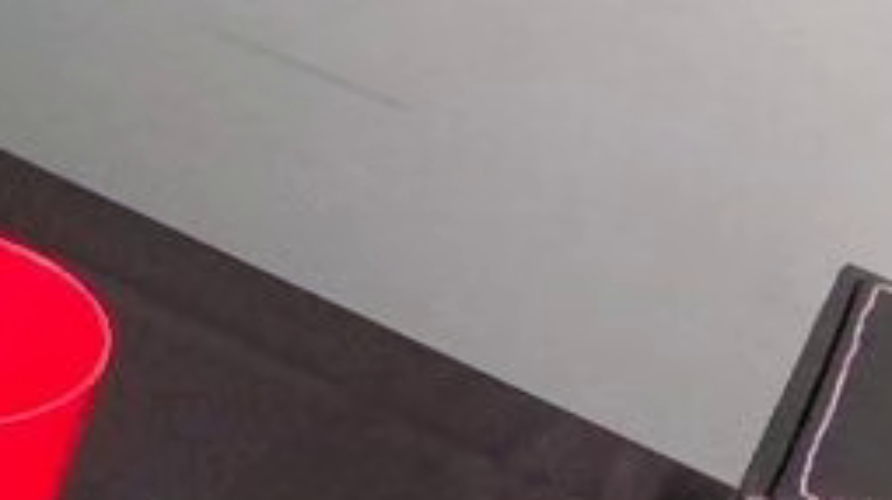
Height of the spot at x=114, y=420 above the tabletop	0.0 cm.
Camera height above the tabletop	21.3 cm.
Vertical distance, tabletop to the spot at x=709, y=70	4.0 cm.
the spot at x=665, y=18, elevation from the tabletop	5.6 cm.
